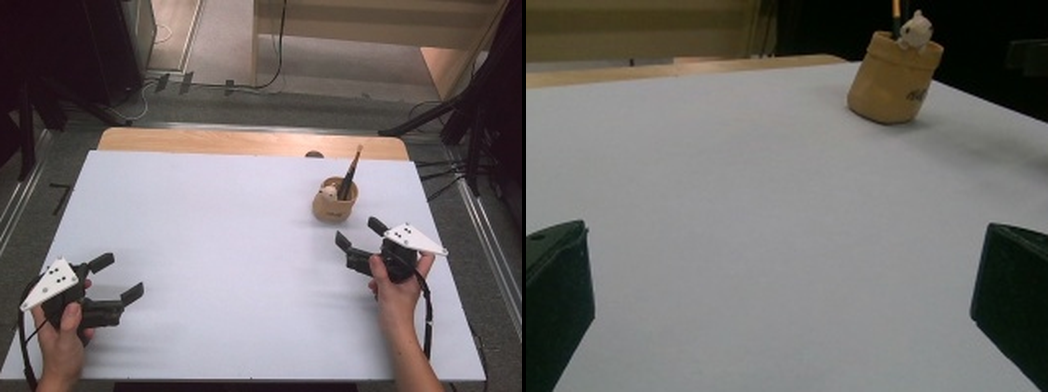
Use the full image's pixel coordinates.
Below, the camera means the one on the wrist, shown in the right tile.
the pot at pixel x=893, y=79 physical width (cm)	7
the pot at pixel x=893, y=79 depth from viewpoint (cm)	42
